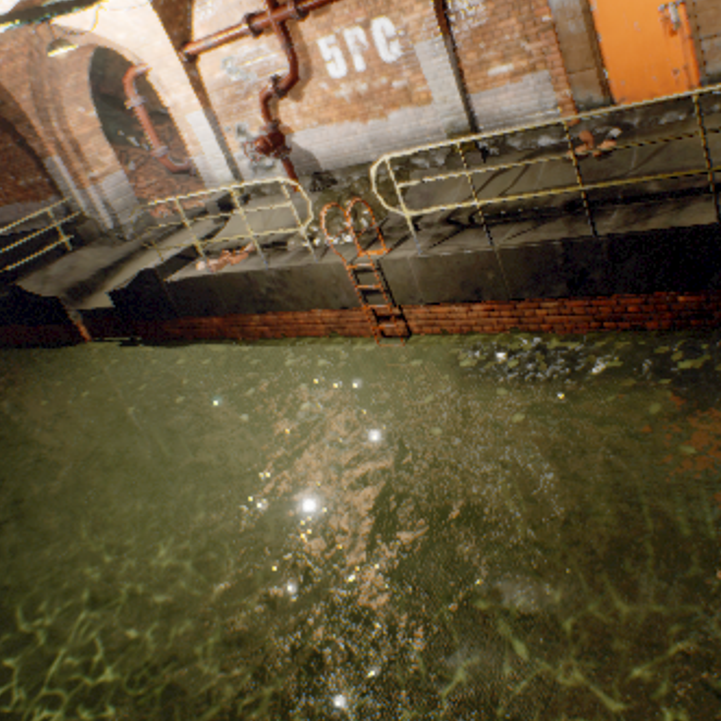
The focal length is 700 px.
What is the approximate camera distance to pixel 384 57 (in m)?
9.68

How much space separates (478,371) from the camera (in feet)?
30.2

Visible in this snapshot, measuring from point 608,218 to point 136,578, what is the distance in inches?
438

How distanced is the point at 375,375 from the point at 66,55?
9.15 metres

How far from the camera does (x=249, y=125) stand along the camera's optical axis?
11903mm

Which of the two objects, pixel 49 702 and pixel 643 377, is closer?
pixel 643 377

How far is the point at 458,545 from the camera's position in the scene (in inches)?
427

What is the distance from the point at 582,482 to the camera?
30.7 ft

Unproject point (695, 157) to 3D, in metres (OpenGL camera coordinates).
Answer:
(3.85, 2.32, -7.42)

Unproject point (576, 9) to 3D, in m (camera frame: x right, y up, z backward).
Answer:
(2.63, 4.28, -7.77)

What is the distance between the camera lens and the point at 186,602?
42.8 feet

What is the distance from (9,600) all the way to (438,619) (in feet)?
31.4

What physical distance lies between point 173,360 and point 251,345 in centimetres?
257

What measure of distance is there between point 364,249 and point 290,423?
4.02m

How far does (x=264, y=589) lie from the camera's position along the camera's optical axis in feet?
40.7

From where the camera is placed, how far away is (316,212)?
11.1 meters

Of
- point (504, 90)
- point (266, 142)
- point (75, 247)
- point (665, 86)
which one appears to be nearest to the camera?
point (665, 86)

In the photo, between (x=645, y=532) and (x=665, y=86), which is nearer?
(x=665, y=86)

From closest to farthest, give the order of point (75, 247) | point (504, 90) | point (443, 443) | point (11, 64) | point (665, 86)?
point (665, 86) < point (504, 90) < point (443, 443) < point (11, 64) < point (75, 247)

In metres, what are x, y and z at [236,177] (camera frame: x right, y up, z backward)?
(-2.24, 3.41, -12.66)

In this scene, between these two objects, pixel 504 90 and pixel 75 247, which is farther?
pixel 75 247

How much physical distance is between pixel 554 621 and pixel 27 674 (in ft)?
31.0

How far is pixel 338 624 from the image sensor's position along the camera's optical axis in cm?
1116
